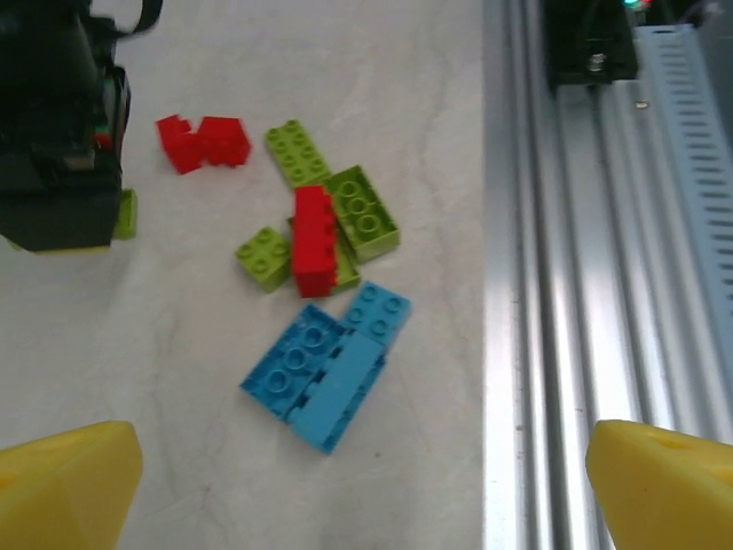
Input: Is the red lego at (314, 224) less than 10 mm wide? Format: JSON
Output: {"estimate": false}
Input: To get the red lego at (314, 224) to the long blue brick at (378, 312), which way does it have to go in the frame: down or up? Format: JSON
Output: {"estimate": "down"}
